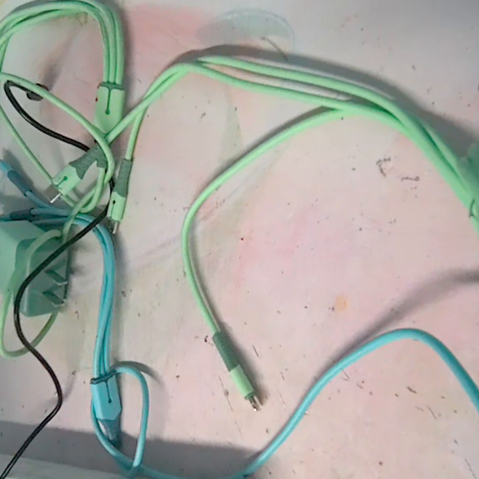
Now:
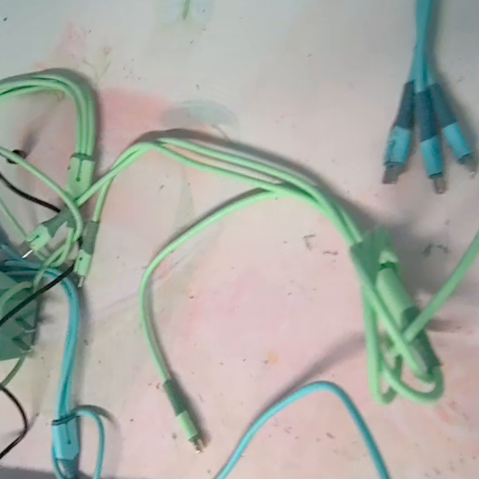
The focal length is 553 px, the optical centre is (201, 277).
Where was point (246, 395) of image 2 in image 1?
[310, 346]
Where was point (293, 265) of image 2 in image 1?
[364, 195]
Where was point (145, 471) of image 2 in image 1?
[194, 430]
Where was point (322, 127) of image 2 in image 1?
[399, 28]
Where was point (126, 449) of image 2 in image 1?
[172, 407]
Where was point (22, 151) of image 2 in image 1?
[44, 84]
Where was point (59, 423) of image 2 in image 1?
[98, 381]
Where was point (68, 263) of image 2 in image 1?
[100, 208]
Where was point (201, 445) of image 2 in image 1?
[258, 402]
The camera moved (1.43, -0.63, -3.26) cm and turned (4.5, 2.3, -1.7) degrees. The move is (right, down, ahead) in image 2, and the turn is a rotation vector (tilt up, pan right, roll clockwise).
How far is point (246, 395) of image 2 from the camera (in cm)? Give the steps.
Same point in image 1: (310, 346)
Lens distortion: small, but non-square pixels can throw off triangulation
Estimated depth ≈ 27.3 cm
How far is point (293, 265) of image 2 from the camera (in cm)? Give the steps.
Same point in image 1: (364, 195)
Lens distortion: small, but non-square pixels can throw off triangulation
Estimated depth ≈ 26.1 cm
